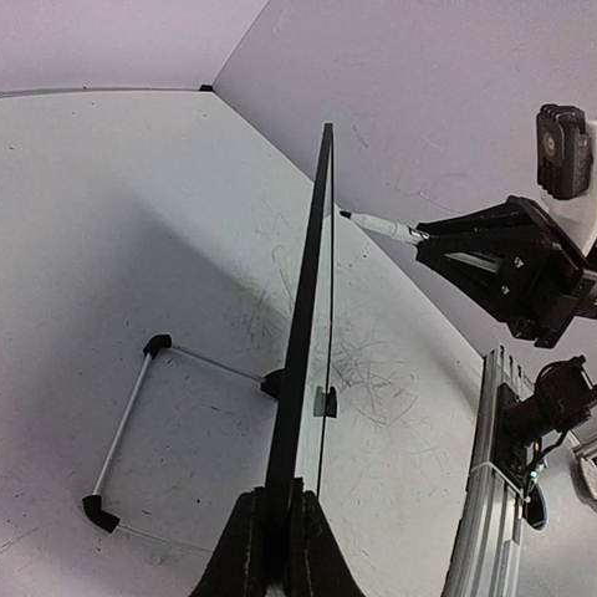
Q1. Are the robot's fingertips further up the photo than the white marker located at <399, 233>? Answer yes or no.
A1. no

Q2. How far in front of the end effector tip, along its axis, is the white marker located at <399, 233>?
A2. 178 mm

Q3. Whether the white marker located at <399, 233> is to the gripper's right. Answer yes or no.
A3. yes

